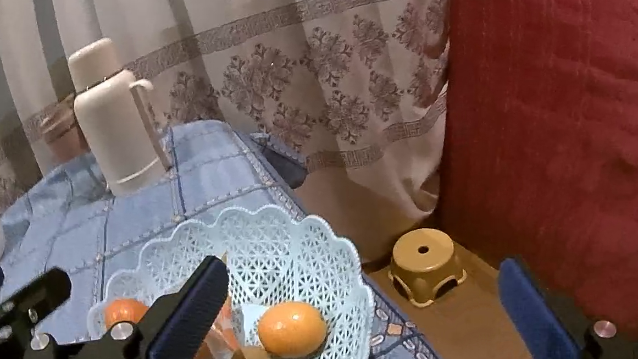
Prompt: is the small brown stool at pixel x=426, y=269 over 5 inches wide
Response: yes

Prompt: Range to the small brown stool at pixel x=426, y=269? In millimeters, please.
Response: roughly 973 millimeters

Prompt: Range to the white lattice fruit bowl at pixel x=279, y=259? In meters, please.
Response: roughly 0.250 meters

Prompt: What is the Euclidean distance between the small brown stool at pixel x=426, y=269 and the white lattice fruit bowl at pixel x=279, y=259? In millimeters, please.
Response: roughly 807 millimeters

